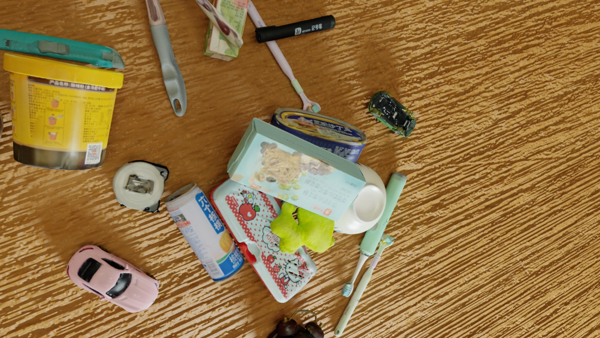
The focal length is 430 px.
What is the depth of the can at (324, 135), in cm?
62.7
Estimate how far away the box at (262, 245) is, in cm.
61.9
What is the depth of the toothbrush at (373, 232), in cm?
71.7
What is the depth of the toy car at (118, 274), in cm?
56.6
